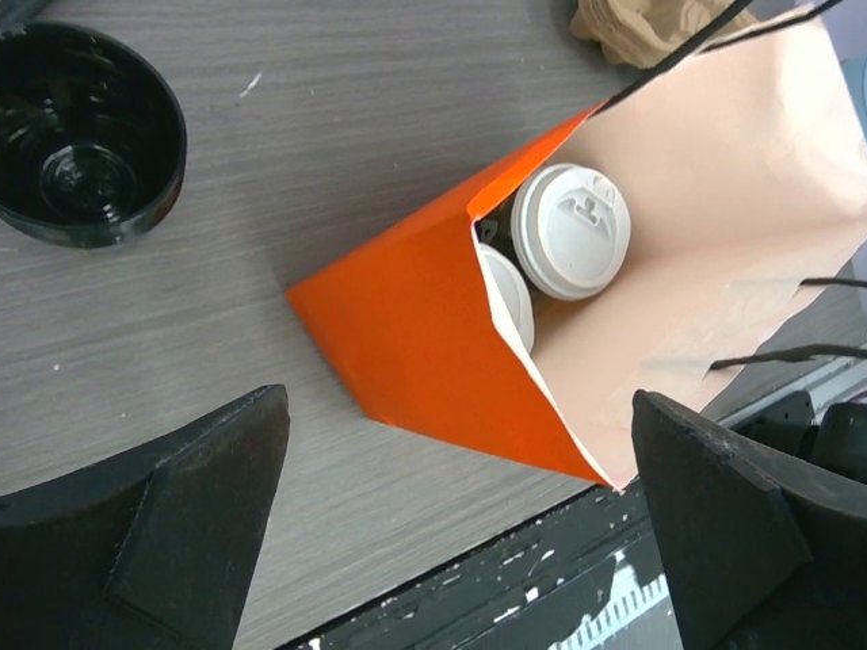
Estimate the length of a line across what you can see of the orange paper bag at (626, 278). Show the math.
Physical size ≈ 11.5 cm
Edge pixels: (540, 138), (704, 405)
Size in the image = √((704 - 540)² + (405 - 138)²) = 313 px
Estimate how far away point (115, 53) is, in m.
0.253
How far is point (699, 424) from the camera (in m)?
0.113
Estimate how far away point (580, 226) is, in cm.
38.2
